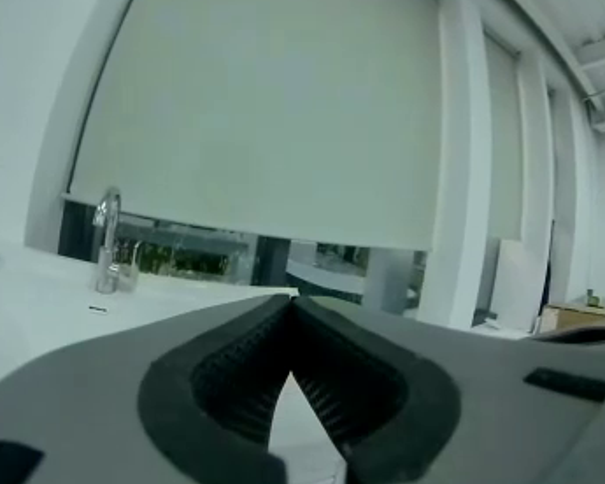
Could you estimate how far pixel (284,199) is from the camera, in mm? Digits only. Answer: 946
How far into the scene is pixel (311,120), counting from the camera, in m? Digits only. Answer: 0.924
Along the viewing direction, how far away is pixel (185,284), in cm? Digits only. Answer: 69.1
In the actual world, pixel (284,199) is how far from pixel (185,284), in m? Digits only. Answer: 0.453
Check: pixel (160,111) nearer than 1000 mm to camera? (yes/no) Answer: Yes
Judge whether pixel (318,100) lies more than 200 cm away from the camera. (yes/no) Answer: No
